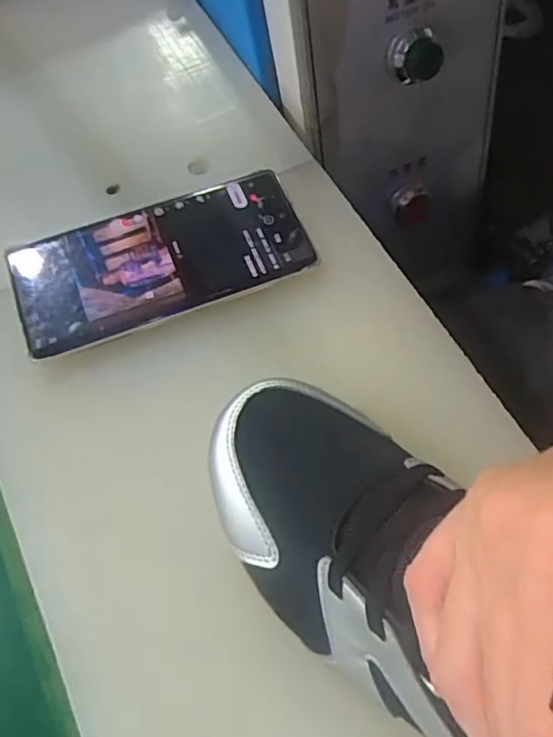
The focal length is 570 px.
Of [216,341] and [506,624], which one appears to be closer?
[506,624]

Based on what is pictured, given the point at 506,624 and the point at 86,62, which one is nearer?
the point at 506,624

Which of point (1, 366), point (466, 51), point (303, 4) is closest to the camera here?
point (1, 366)

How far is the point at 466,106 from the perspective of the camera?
1.422 ft

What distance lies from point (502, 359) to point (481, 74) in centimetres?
22.0

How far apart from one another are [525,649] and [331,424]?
12.6cm

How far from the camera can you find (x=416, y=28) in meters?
0.38

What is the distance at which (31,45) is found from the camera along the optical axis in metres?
0.42

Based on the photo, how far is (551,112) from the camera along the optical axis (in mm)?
470

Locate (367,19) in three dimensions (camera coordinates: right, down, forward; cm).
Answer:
(5.8, -22.1, 36.3)

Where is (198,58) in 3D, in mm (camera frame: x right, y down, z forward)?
(-55, -219, 405)

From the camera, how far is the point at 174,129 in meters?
0.37

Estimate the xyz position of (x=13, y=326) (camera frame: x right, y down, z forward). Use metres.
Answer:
(-0.137, -0.022, 0.300)

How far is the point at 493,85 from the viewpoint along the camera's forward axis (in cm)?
43.0

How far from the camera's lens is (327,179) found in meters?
0.35

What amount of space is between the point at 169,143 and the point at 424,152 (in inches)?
7.96

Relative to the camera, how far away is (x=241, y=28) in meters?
0.39

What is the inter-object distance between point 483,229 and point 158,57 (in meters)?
0.31

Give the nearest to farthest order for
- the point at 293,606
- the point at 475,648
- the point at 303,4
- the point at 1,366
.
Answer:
the point at 475,648
the point at 293,606
the point at 1,366
the point at 303,4

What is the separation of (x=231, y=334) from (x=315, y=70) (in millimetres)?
194

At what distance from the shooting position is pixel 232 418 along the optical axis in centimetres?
24.2

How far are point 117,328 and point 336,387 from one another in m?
0.12
